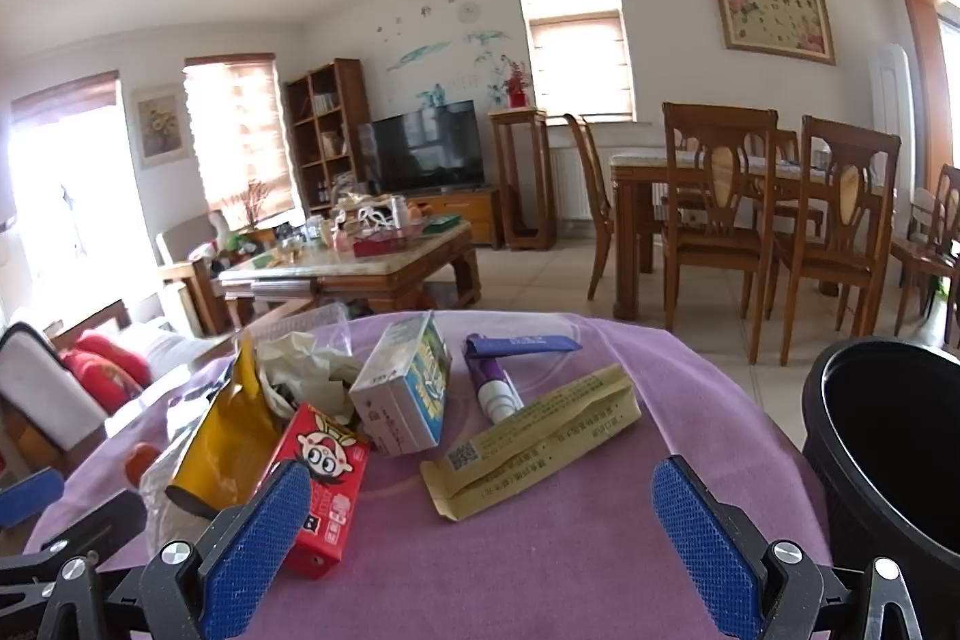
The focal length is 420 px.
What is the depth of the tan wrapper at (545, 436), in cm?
23.2
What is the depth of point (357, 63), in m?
3.398
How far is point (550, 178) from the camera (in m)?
3.107
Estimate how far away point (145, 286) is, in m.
2.590
